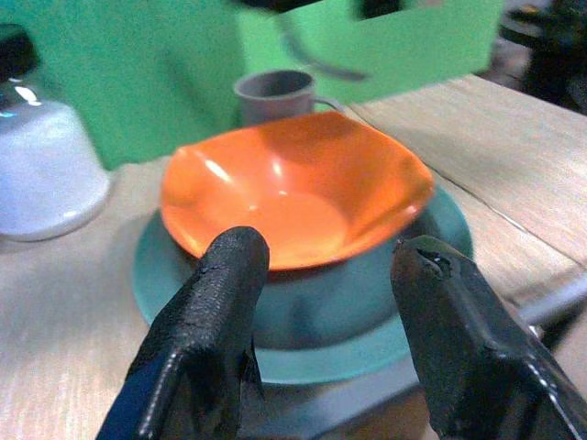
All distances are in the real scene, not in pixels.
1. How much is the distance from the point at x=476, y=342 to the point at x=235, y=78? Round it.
42 centimetres
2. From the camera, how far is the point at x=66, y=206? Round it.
34 centimetres
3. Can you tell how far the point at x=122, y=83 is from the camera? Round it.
38 centimetres
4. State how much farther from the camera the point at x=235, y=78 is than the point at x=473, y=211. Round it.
11 centimetres
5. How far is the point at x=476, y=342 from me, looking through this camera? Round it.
6 centimetres
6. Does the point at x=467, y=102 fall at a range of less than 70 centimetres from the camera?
yes
